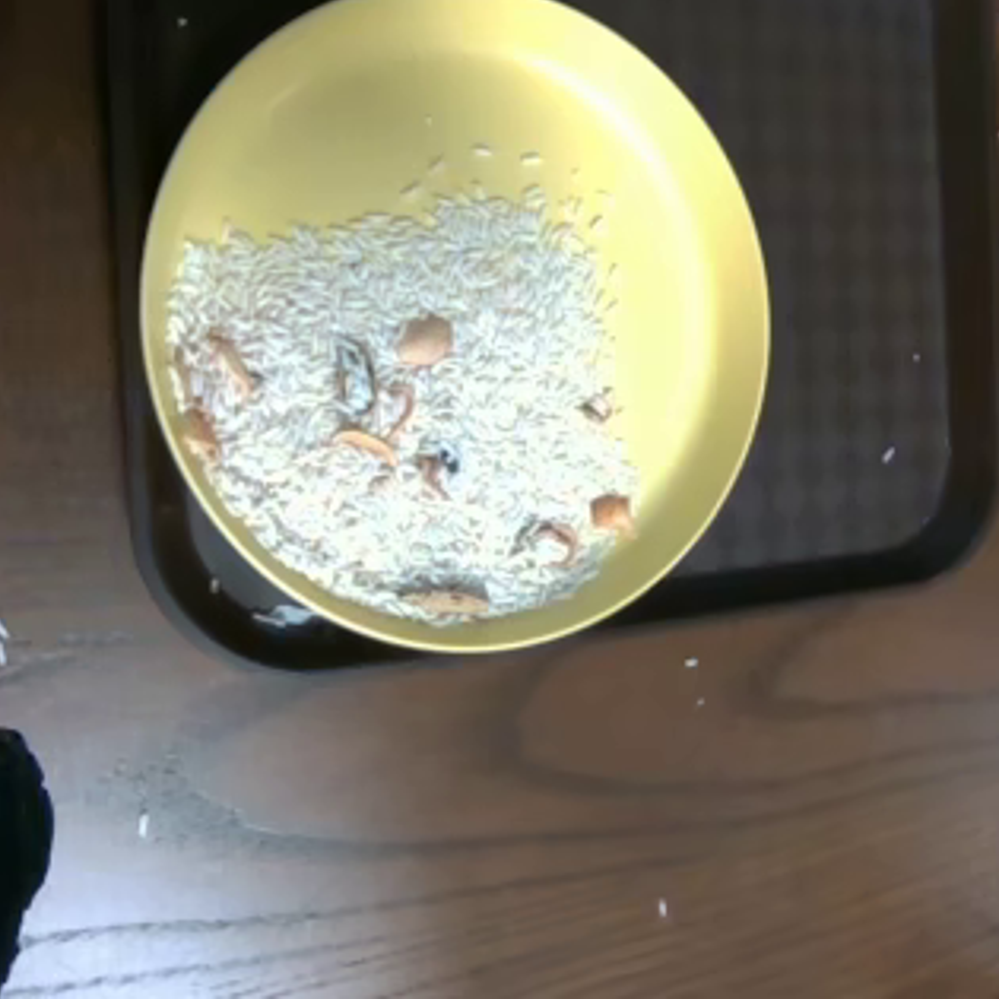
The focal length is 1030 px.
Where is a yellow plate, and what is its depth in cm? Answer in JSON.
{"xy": [426, 68], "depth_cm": 29.1}
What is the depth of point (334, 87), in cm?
28.0
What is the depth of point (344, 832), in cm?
29.4
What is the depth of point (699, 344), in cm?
32.8
